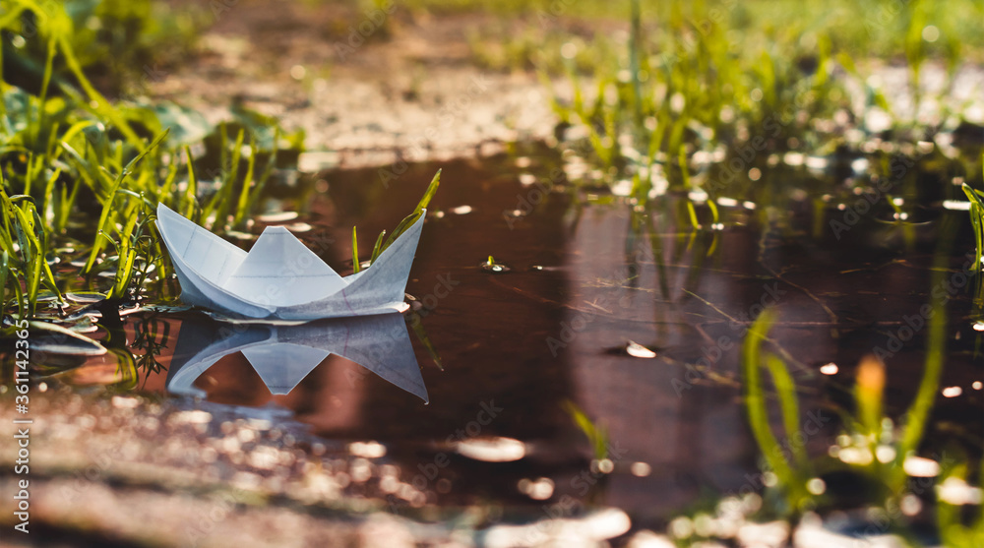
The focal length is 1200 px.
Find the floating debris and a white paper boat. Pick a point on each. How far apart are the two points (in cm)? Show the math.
Floating debris: pixel (492, 449), depth ≈ 61.8 cm
White paper boat: pixel (282, 274), depth ≈ 75.5 cm
Gap in the image plane ≈ 15.9 cm
Depth gap = 75.5 - 61.8 = 13.7 cm
Distance = √(gap in the image plane² + depth gap²) = √(15.9² + 13.7²) = 21.0 cm
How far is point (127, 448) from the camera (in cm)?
60.2
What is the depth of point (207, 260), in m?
0.764
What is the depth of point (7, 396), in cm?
64.3
